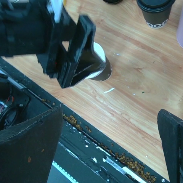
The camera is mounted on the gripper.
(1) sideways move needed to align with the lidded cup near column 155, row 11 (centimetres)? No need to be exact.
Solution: Should be 9 centimetres to the right.
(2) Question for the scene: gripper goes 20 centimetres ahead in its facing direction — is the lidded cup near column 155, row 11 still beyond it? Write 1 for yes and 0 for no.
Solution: 1
